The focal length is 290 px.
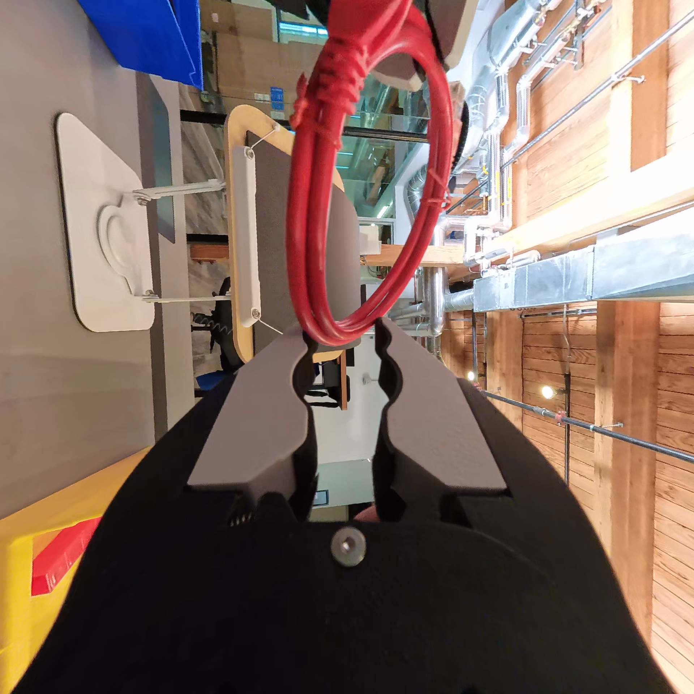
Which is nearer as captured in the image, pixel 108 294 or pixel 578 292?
pixel 108 294

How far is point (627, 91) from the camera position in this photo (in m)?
1.970

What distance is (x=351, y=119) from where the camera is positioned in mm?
4691

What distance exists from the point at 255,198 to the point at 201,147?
3608mm

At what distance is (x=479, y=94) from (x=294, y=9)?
3750 mm

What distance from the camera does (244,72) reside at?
3.042 metres

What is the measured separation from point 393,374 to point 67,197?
0.391 meters

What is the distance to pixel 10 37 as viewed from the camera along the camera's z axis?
243 mm

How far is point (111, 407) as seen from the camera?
35.5 centimetres

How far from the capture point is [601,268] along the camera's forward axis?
64.36 inches

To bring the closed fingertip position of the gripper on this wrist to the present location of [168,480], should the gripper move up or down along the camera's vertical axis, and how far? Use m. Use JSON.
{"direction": "down", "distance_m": 0.044}

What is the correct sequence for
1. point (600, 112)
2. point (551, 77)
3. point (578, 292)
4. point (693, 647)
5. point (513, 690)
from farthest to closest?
point (551, 77) > point (600, 112) > point (693, 647) > point (578, 292) > point (513, 690)

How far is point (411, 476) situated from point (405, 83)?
13.8 cm

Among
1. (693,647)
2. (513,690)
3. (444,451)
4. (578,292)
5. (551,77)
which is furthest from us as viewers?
(551,77)

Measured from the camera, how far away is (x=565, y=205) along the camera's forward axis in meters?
2.142

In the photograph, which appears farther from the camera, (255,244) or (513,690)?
(255,244)

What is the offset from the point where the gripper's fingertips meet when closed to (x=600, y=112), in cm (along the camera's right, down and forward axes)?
(211.8, -194.7, 228.4)

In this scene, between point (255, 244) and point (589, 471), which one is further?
point (589, 471)

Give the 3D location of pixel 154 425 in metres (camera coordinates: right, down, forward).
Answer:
(-0.304, 0.125, 0.460)

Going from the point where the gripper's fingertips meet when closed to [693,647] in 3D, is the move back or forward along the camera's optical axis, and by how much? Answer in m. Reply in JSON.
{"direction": "forward", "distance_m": 1.823}

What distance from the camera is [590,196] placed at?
1966 millimetres

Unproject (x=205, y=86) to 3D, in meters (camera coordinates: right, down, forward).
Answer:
(-1.547, -2.859, 3.192)

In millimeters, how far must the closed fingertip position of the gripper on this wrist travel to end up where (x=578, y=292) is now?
2163

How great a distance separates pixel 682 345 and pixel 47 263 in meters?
3.054

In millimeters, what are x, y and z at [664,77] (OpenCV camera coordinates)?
(2172, -1843, 1991)

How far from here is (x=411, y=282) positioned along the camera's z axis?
4.386 m
